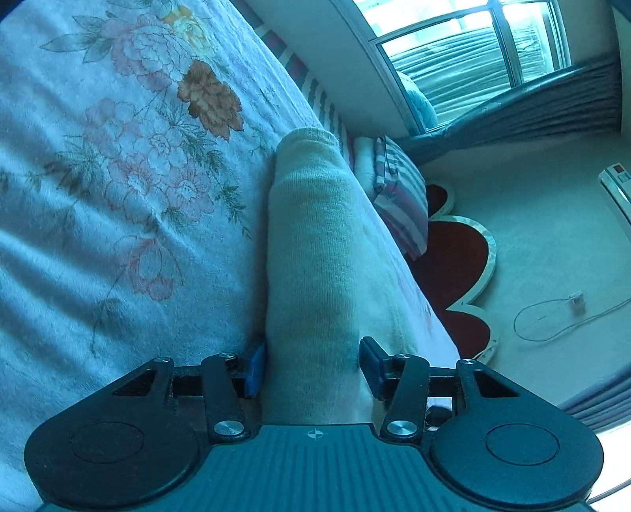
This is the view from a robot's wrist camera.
**What is the distance between the camera and point [181, 206]?**
Point [181, 206] is at a depth of 0.12 m.

**depth of point [549, 152]**
Point [549, 152] has a depth from the camera of 1.62 m.

**What is the depth value of point [482, 151]?**
The depth at point [482, 151] is 1.80 m.

**Which one is closer to the lens, point [168, 292] or point [115, 291], in this image?**
Weighing point [168, 292] against point [115, 291] for camera distance, the nearer is point [115, 291].

**Please estimate how far point [430, 248] lies from point [115, 291].**
The 3D distance between point [430, 248] and point [115, 291] comes to 1.92 m.

